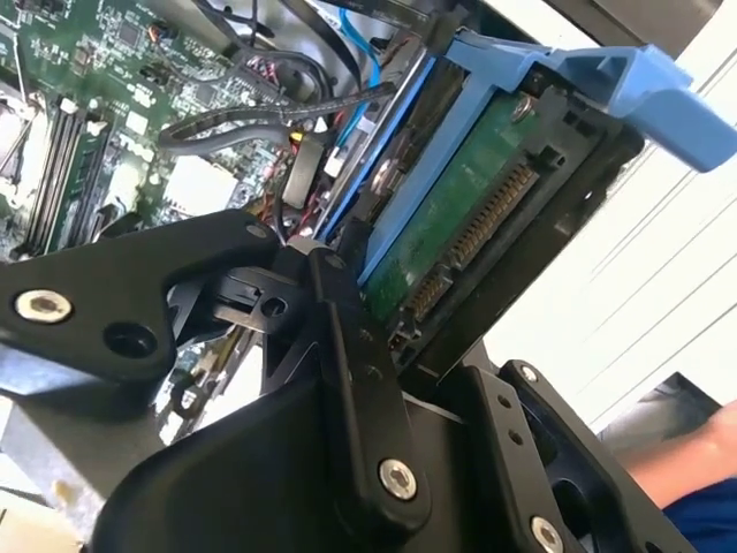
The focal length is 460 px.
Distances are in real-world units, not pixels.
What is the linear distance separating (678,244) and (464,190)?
1.124 feet

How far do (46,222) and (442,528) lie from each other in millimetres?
402

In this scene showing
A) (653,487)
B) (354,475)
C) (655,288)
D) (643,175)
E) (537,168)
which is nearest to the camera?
(354,475)

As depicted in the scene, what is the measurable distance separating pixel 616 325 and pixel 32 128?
0.50 metres

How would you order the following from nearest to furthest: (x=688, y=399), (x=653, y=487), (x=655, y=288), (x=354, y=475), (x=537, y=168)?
(x=354, y=475), (x=537, y=168), (x=655, y=288), (x=653, y=487), (x=688, y=399)

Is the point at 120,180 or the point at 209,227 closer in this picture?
the point at 209,227

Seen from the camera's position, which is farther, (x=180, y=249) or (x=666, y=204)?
(x=666, y=204)

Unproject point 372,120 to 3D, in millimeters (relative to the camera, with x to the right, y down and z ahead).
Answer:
(3, -78, 232)

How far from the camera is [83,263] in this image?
0.08m

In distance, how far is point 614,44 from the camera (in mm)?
156

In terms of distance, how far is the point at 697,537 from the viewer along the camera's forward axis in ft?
1.95

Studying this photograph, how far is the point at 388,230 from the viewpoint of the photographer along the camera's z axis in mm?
130

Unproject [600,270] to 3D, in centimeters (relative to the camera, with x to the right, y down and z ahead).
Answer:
(19.5, -0.4, 37.8)

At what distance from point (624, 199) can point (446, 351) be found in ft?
1.02

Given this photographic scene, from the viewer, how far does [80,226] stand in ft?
1.18

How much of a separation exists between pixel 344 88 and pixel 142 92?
144mm

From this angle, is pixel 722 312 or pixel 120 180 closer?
pixel 120 180

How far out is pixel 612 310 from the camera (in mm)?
395

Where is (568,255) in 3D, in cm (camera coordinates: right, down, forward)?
(16.6, -1.6, 37.5)

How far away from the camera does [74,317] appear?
66 mm

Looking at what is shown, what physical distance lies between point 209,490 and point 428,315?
6.2 centimetres

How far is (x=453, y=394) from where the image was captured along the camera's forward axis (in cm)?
10.7

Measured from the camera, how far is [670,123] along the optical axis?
0.239ft
